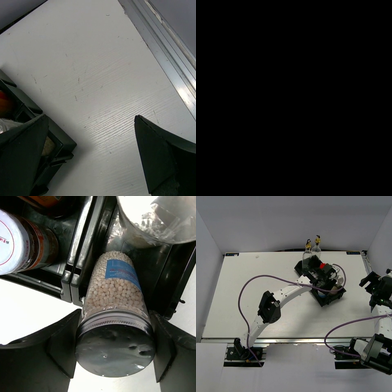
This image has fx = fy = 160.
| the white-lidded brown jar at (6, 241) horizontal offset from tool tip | 10.9 centimeters left |
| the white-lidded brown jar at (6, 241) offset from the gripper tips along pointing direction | 5.9 centimeters |
